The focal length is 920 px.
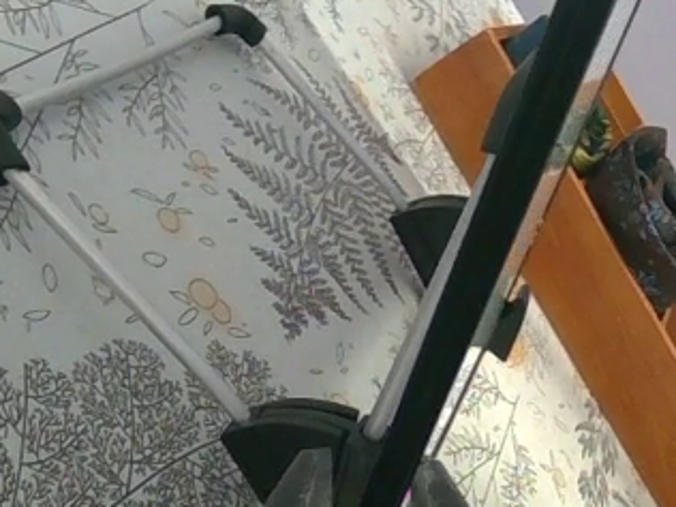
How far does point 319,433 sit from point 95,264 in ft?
0.235

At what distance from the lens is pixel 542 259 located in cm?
48.3

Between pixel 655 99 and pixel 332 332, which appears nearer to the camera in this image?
pixel 332 332

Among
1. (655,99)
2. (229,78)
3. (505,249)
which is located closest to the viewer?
(505,249)

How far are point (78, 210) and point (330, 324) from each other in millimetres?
105

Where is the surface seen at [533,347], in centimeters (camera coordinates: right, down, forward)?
(9.9, 4.8, 45.8)

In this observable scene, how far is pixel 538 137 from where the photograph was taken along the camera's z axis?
0.359 feet

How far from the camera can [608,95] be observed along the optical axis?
694mm

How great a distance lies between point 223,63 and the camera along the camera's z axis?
0.356 meters

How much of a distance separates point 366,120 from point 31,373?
0.250m

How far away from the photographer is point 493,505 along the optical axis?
13.76 inches

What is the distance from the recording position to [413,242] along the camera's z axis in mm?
397

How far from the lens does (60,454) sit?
8.26 inches

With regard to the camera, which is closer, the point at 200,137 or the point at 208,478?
the point at 208,478

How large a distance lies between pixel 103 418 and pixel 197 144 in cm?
12.0

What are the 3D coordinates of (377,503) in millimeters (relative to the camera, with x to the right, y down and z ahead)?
(6, 35, 126)

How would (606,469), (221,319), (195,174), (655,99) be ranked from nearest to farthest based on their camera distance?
(221,319), (195,174), (606,469), (655,99)

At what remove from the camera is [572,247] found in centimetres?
47.4

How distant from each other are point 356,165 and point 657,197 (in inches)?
8.55

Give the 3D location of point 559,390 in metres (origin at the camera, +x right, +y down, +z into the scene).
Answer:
(0.113, 0.070, 0.457)

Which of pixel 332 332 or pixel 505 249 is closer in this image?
pixel 505 249

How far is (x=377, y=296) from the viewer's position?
36.2cm

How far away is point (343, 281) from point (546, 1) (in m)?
0.548
